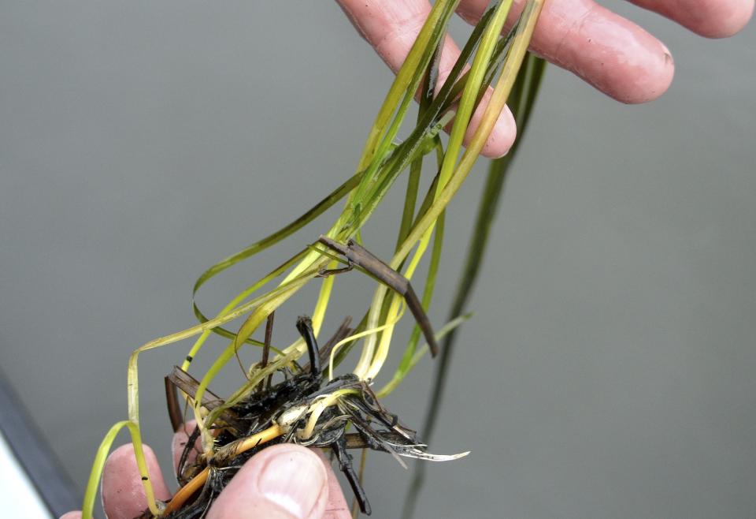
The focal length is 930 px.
> Need the dark brown stem segment located at [387, 280]'s length. Measure in cm. Round it. Reply in plain English.
Looks like 4 centimeters.
